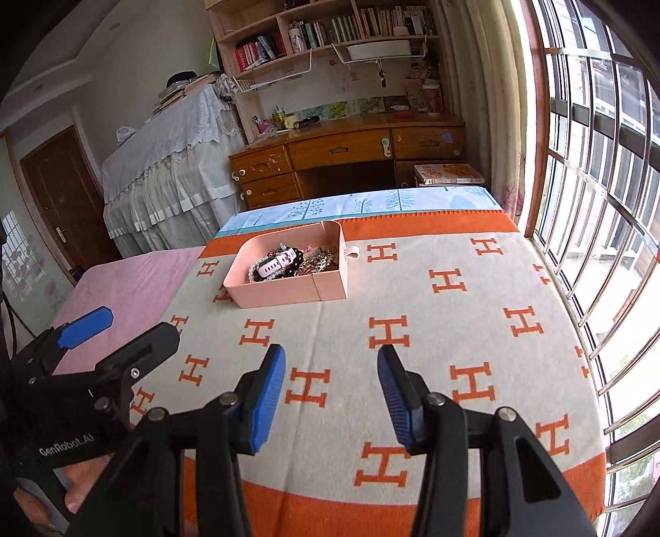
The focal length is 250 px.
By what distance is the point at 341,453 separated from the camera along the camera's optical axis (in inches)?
7.72

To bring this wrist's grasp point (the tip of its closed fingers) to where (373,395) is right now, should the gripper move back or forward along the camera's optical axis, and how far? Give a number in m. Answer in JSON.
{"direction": "forward", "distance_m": 0.104}

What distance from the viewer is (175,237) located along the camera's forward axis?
56.88 inches

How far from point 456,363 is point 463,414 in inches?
7.63

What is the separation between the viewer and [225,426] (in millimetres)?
61

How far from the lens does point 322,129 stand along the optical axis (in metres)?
1.08

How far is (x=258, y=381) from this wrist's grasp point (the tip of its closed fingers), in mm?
51

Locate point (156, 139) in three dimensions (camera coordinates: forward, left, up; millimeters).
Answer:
(1169, 1154, 966)

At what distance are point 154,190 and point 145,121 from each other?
0.66m

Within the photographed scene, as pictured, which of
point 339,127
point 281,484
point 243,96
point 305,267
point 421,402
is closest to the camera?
point 421,402

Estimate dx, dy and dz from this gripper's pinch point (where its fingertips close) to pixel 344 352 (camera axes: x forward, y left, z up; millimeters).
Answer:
(148, -14, -39)

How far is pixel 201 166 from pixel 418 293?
1331 mm

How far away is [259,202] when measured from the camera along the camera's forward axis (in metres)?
1.33

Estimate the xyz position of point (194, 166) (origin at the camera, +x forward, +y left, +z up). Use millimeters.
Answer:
(1135, 748, 649)

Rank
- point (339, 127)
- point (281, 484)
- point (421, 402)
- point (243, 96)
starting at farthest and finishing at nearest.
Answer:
point (243, 96), point (339, 127), point (281, 484), point (421, 402)

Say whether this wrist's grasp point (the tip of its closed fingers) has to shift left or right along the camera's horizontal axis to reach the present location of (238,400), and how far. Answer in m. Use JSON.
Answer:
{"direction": "left", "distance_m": 0.032}

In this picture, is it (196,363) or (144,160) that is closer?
(196,363)

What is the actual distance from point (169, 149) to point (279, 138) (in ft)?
2.42

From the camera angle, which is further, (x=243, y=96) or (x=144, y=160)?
(x=144, y=160)

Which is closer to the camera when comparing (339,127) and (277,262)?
(277,262)

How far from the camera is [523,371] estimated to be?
0.652ft

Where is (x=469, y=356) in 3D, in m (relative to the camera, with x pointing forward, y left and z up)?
(0.233, -0.148, -0.077)

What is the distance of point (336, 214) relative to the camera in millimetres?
512

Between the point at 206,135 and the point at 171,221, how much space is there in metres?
0.60

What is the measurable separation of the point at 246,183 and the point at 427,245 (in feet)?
3.87

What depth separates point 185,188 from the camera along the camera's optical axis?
3.995 feet

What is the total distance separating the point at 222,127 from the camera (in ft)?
3.78
